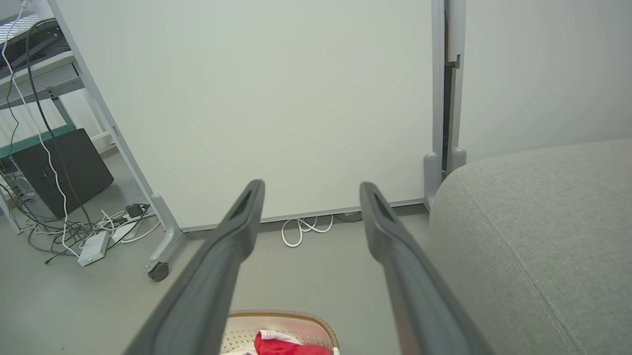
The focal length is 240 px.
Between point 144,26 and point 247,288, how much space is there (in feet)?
2.573

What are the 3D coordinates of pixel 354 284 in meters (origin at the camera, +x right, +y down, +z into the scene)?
(0.110, 0.299, 0.656)

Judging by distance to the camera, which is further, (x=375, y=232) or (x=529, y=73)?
(x=529, y=73)

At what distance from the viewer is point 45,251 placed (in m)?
1.155

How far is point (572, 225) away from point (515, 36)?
0.539 metres

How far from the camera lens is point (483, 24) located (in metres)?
0.556

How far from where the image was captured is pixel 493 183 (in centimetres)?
36.0

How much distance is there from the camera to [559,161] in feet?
1.159

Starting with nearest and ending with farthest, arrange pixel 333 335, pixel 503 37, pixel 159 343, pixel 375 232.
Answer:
pixel 159 343 → pixel 375 232 → pixel 333 335 → pixel 503 37

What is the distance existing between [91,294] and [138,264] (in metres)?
0.171

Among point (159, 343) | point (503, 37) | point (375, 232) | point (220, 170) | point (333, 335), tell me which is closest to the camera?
point (159, 343)

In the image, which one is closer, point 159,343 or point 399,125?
point 159,343

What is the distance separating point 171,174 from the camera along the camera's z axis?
0.831 meters

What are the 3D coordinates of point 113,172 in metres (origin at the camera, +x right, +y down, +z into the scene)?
(-1.898, -0.029, 2.225)

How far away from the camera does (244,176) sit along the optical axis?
0.808m

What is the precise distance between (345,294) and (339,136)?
439mm

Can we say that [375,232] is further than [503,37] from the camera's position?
No

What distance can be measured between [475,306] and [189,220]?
0.929 meters

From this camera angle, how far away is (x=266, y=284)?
721mm

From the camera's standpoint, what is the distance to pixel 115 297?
79.5 centimetres

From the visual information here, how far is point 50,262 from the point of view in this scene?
1.073 meters

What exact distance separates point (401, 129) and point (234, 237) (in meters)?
0.692

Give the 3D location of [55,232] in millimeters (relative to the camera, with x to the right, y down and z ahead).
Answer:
(-1507, 333, 1325)
